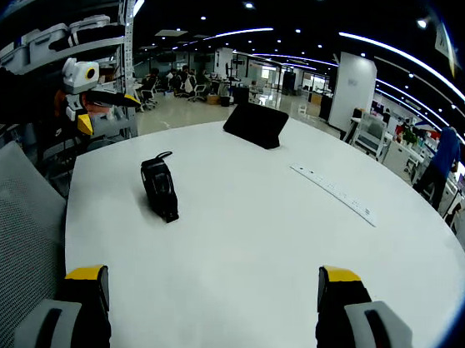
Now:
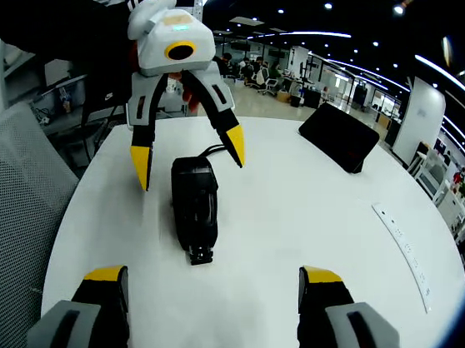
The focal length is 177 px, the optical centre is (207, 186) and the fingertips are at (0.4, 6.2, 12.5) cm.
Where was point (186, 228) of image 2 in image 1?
[158, 201]
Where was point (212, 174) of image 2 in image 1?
[166, 165]
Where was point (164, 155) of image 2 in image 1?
[125, 169]
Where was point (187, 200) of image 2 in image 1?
[156, 181]
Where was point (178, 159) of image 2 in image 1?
[144, 162]
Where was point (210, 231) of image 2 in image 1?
[173, 197]
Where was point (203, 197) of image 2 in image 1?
[164, 177]
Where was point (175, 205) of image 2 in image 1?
[147, 189]
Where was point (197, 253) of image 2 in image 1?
[169, 213]
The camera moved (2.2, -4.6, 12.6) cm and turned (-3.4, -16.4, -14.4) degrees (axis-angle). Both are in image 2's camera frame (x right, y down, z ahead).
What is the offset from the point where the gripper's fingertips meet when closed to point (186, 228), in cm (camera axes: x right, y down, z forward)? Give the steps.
In image 1: (158, 201)
Lens distortion: small
Without the rotation = (158, 201) rotated by (3.4, 16.4, 14.4) degrees = (209, 184)
Parallax in y = 184 - 228 = -44 px
Pixels from centre = 184 - 186 = -2 px
Depth = (focal length * move down - pixels from centre * move ahead) / parallax = (177 * (-4.6) - (-2) * 12.6) / (-44) = (-814.2 - (-25.2)) / (-44) = -789 / (-44) = 17.9 cm
Right of the camera: about -2.2 cm
Down from the camera: about 4.4 cm
Offset = (right, down, depth) - fingertips = (-2.2, 4.4, 17.9) - (0.4, 6.2, 12.5) = (-2.6, -1.8, 5.4) cm
Between the fingers? no
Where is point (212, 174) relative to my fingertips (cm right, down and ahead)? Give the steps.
In image 1: (166, 165)
Lens distortion: too large to triangulate
Depth: about 17.2 cm
Right of the camera = (x - centre x) * depth / focal length = (212 - 207) * 17.2 / 177 = 0.5 cm
Down from the camera = (y - centre y) * depth / focal length = (174 - 186) * 17.2 / 177 = -1.2 cm
Offset = (right, down, depth) - fingertips = (0.5, -1.2, 17.2) - (0.4, 6.2, 12.5) = (0.1, -7.4, 4.7) cm
Between the fingers? no
